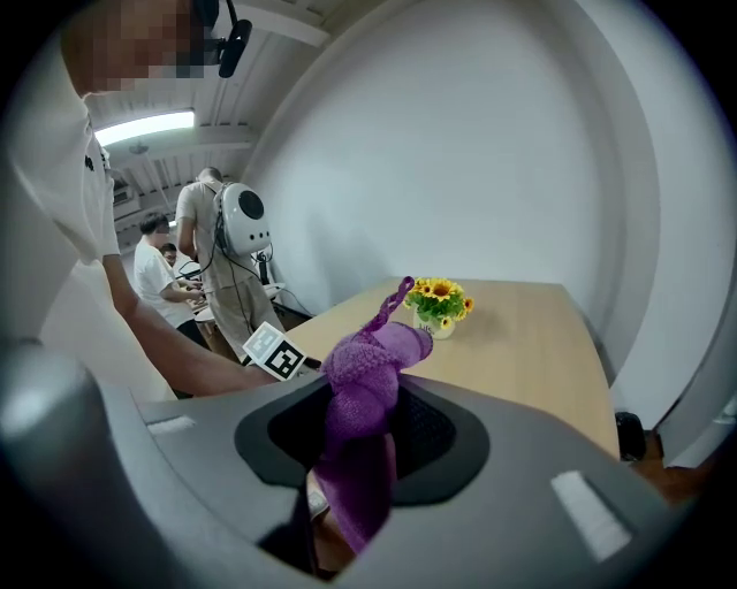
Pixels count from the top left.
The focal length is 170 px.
> Camera distance of the cloth seen at (364,387)?
Approximately 8.3 centimetres.
> The surface at (256,414): less than 2 centimetres from camera? Reply YES or NO.
NO.
> Taking 20 centimetres as the threshold, is the surface at (302,388) beyond it from the camera? Reply YES or NO.
NO.
